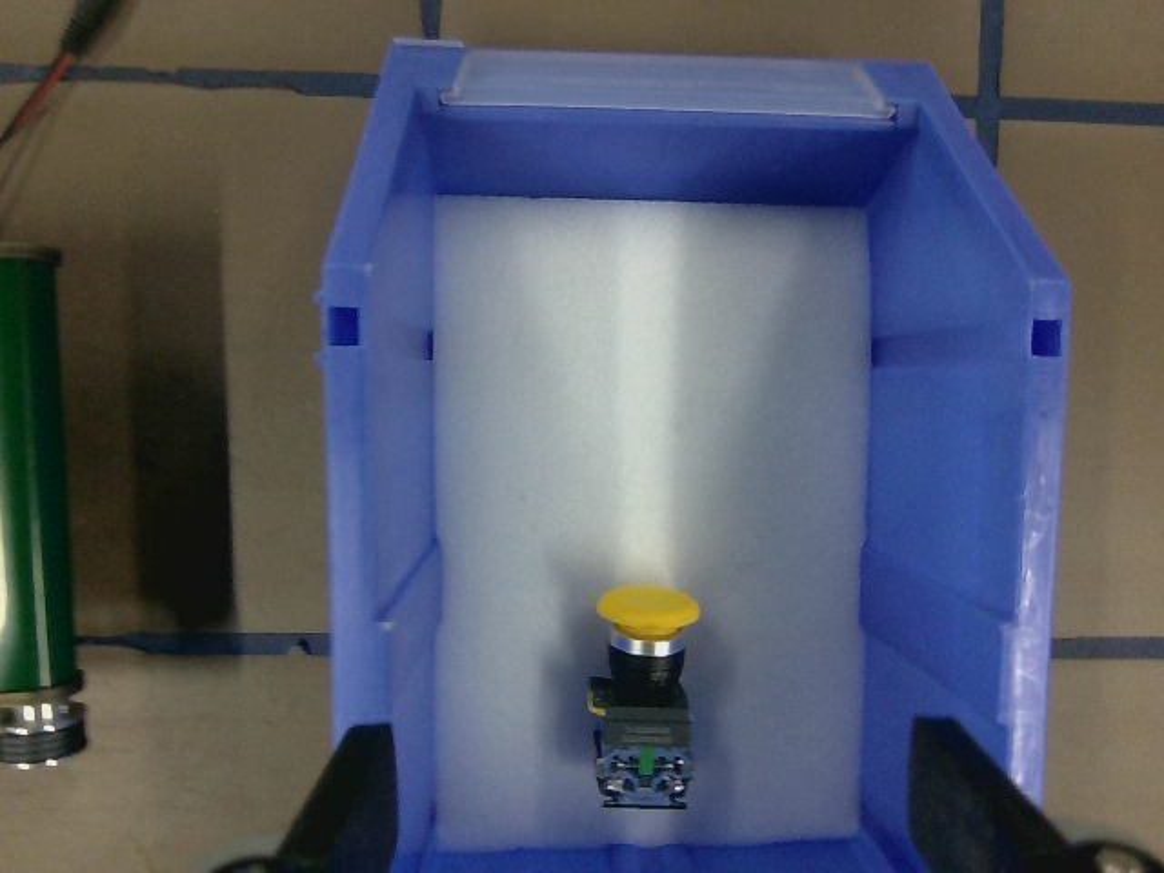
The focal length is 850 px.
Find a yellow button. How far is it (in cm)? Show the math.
Location: (644, 610)
Edges: (599, 612), (699, 612)
Size in pixels = 699 - 599 = 100 px
True size ≈ 3.9 cm
Distance = focal length · true size / size in pixels = 850 · 3.9 / 100 = 33.1 cm
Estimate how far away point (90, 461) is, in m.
0.359
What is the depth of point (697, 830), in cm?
35.7
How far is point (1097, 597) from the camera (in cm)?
37.9
